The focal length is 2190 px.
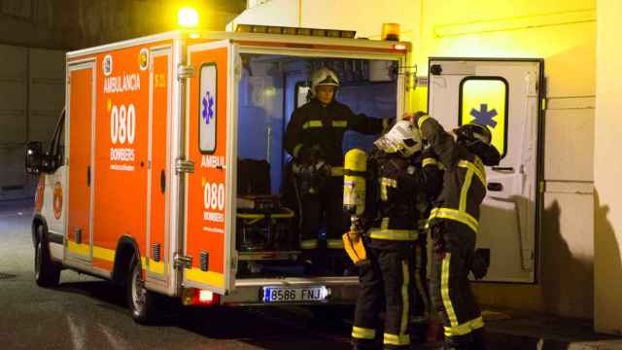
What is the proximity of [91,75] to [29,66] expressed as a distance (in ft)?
117

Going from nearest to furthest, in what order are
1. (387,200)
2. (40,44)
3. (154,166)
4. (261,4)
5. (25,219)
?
(387,200), (154,166), (261,4), (25,219), (40,44)

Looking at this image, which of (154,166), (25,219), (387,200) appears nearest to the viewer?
(387,200)

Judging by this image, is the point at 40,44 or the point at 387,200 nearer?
the point at 387,200

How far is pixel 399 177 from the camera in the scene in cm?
1592

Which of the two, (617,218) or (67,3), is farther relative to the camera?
(67,3)

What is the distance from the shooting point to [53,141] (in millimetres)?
24187

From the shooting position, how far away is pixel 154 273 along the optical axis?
61.8 feet

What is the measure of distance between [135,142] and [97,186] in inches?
71.1

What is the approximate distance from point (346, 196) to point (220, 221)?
1.36 metres

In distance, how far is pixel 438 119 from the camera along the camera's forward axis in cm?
2047

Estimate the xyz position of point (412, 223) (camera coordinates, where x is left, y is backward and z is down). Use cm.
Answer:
(-75, -1616, 35)

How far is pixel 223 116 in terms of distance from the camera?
16969mm

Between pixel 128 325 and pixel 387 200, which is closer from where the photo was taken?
pixel 387 200

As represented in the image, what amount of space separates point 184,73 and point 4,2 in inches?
1529

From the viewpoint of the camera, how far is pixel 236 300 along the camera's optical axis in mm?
17234

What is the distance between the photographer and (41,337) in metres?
18.2

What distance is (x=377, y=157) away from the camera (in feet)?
53.7

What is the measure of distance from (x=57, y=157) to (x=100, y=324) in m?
4.57

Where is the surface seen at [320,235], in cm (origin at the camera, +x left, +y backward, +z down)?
(-8, -1950, 54)

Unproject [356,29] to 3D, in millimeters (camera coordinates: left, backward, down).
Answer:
(-502, -24328, -1613)

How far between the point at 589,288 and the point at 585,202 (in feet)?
2.50

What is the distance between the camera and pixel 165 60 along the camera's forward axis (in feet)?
60.3
